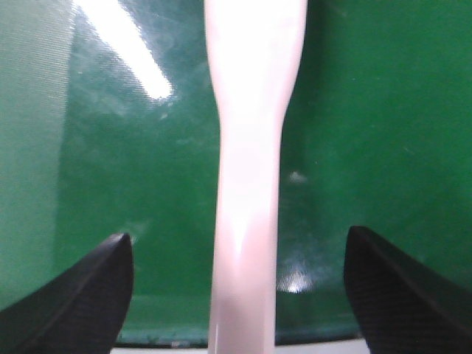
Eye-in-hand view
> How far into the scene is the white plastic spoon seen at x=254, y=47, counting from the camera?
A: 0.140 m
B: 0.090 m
A
